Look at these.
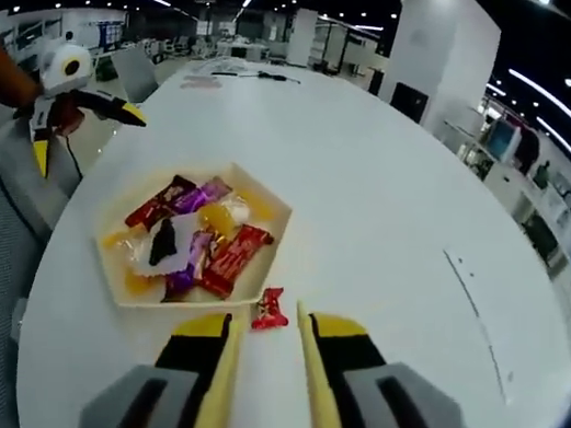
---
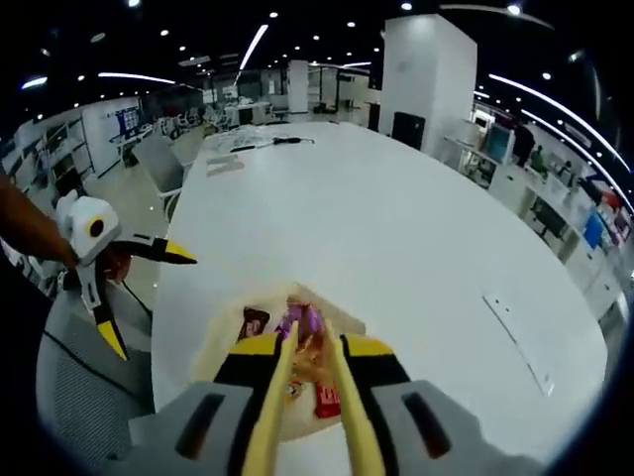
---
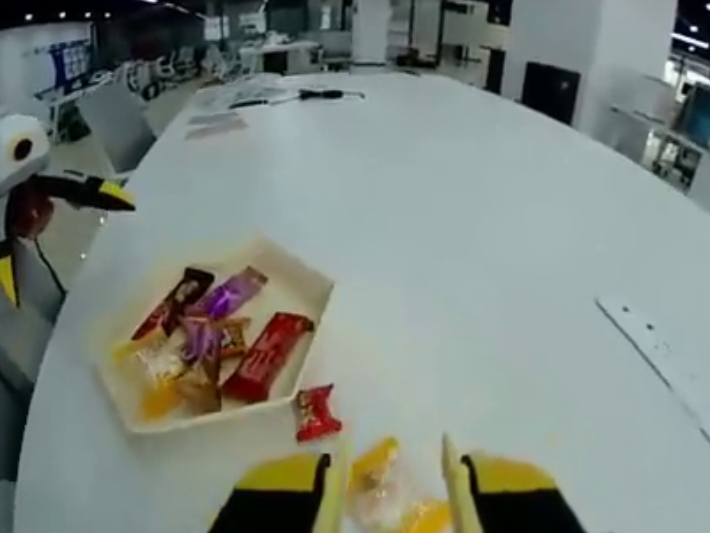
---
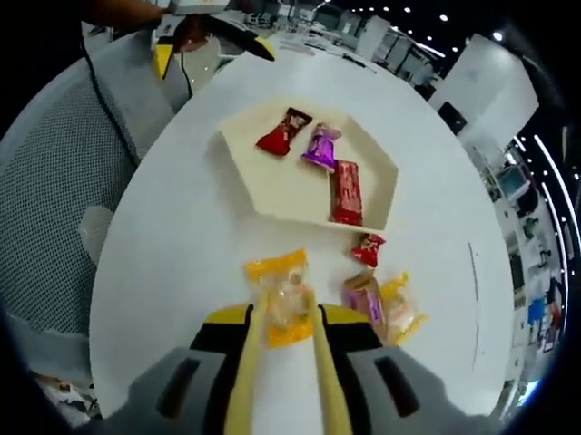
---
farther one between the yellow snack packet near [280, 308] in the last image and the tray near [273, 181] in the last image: the tray
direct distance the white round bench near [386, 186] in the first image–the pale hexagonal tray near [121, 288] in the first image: 17 inches
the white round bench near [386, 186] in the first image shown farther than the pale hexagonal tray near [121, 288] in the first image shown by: 10 inches
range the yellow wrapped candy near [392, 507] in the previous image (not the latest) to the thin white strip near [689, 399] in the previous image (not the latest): 11 inches
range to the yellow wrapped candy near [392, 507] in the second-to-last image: 7 inches
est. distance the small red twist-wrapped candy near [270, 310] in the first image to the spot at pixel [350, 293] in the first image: 4 inches
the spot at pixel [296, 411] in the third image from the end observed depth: 7 inches
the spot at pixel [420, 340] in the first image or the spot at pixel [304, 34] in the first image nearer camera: the spot at pixel [420, 340] in the first image
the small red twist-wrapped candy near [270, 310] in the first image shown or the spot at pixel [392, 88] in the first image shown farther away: the spot at pixel [392, 88] in the first image shown
